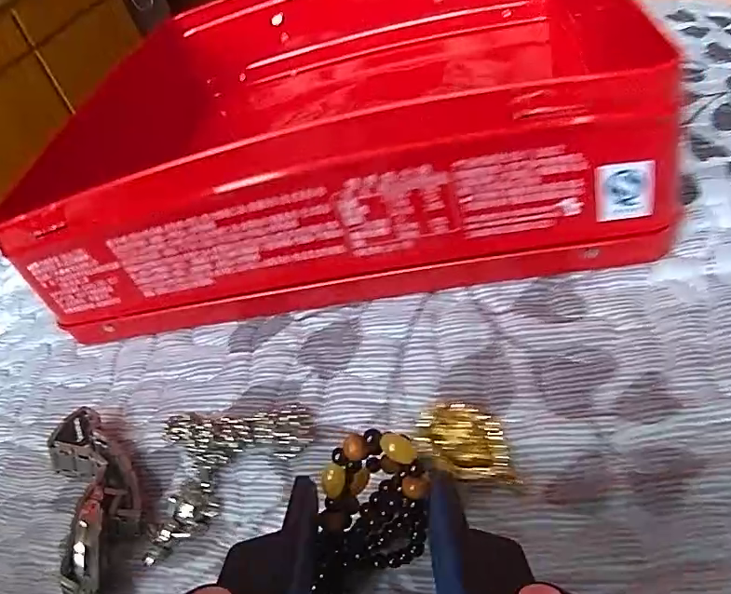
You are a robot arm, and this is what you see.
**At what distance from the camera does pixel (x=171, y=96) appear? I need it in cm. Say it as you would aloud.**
Thirty-three centimetres.

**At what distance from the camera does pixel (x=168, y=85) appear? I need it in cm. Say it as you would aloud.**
Thirty-two centimetres.

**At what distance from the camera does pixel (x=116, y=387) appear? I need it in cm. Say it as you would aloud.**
Twenty centimetres.

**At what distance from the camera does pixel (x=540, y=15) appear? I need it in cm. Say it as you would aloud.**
Thirty-one centimetres.

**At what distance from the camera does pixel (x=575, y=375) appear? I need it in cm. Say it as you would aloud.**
Fifteen centimetres.

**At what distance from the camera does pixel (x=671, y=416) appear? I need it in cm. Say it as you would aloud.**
Thirteen centimetres.

